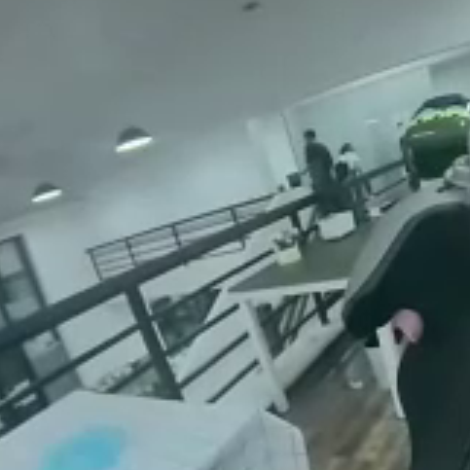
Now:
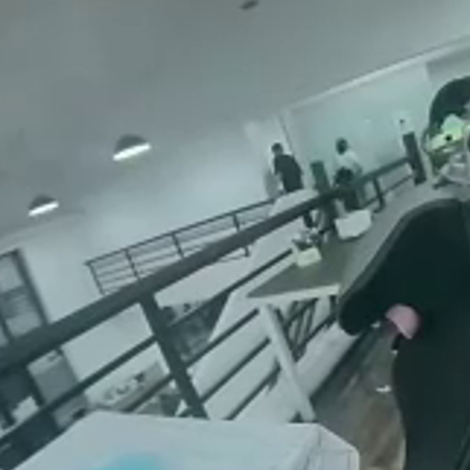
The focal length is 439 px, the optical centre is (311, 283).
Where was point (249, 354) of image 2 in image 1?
[229, 346]
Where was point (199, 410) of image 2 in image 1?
[177, 394]
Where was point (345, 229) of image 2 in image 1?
[329, 230]
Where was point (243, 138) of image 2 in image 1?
[246, 135]
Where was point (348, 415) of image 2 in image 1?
[320, 407]
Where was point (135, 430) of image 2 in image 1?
[111, 408]
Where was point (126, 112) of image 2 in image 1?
[130, 106]
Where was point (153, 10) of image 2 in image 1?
[158, 8]
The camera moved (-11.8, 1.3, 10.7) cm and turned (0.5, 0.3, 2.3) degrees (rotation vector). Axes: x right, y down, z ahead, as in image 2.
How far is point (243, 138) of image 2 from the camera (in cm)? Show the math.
In image 1: (246, 135)
Lens distortion: too large to triangulate
Depth by eye ~ 554.5 cm
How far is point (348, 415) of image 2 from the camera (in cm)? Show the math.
In image 1: (320, 407)
Lens distortion: small
With the camera's turn undone = (320, 407) rotated by (-0.5, -0.3, -2.3) degrees = (323, 411)
Disparity in x = 323 - 348 = -25 px
Pixels from centre = 323 - 311 = 12 px
Depth = (focal length * move right - pixels from centre * move ahead) / disparity = (439 * (-11.8) - 12 * 10.7) / (-25) = (-5180.2 - 128.4) / (-25) = -5308.6 / (-25) = 212.3 cm
